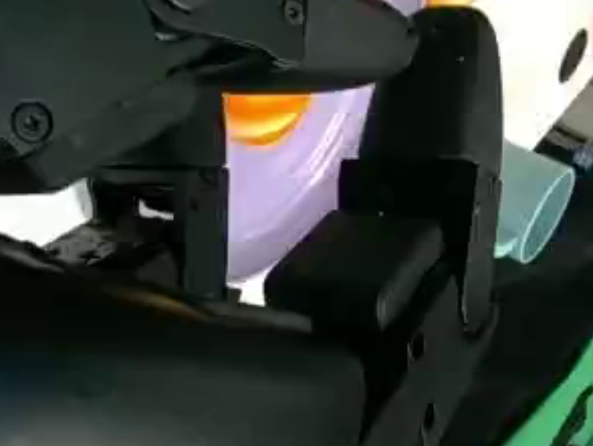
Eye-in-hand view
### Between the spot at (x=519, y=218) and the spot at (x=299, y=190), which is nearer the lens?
spot at (x=299, y=190)

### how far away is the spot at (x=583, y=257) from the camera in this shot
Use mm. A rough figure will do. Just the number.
1126

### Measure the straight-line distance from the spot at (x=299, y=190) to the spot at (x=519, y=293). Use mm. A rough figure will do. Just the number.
740

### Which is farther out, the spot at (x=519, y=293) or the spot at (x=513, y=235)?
spot at (x=519, y=293)

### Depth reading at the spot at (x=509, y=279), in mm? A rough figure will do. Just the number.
1119

